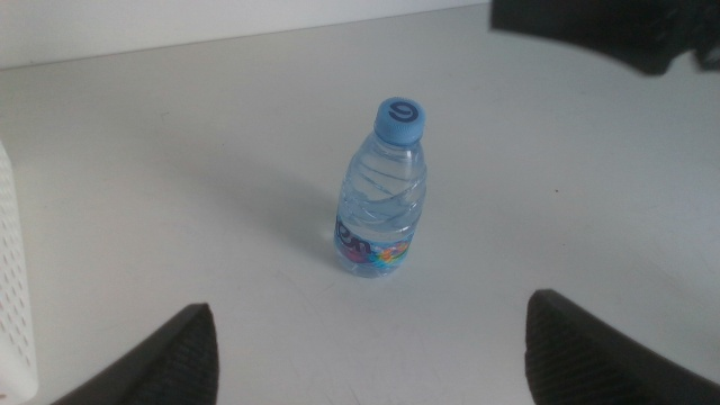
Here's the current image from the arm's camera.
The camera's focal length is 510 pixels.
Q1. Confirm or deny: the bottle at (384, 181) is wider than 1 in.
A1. yes

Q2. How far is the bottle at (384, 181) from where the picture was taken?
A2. 33.8 cm

